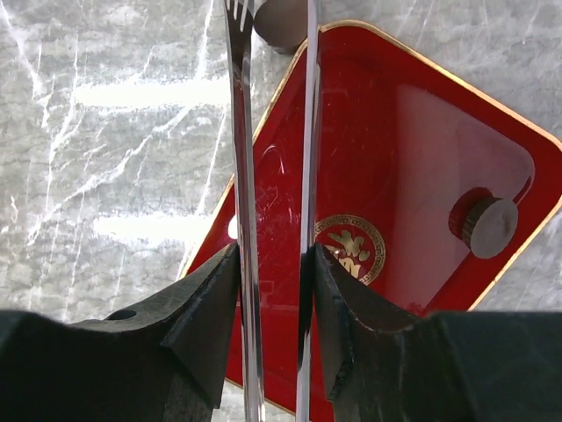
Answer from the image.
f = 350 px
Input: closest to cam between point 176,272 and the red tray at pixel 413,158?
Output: The red tray at pixel 413,158 is in front.
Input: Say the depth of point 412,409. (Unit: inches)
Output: Looks like 1.6 inches.
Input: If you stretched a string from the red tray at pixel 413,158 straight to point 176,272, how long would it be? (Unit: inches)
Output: About 7.0 inches, straight-line.
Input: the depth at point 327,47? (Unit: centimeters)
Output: It's 18.7 centimeters away.
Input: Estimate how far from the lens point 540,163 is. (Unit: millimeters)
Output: Estimated at 199 millimeters.
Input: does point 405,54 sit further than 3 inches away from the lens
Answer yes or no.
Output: yes
